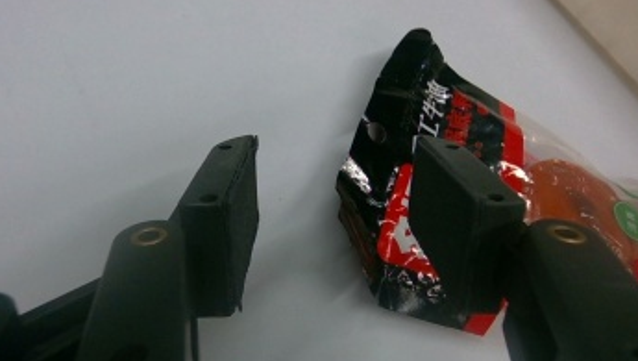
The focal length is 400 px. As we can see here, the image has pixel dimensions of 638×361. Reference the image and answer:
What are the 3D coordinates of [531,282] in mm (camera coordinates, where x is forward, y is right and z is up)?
(68, 36, -17)

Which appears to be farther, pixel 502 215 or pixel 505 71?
pixel 505 71

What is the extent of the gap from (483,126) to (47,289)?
0.166 m

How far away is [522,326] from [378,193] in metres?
0.076

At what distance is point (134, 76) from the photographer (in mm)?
145

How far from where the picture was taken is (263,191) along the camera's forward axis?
0.141 m

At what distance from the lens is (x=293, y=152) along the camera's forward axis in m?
0.152

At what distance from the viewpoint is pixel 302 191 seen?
0.477ft

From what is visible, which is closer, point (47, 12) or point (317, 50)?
point (47, 12)

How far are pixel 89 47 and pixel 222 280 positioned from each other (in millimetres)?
115

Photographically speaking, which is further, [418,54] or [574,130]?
[574,130]

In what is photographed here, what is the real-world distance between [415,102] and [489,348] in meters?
0.097

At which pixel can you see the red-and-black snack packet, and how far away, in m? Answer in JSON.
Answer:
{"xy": [574, 195], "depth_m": 0.158}

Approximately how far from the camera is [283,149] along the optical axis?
0.151 meters

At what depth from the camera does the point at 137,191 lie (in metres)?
0.127

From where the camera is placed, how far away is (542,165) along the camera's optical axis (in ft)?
0.541

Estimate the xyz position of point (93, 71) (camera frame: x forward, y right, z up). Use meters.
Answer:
(0.141, -0.080, 0.039)

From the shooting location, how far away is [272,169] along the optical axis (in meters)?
0.146
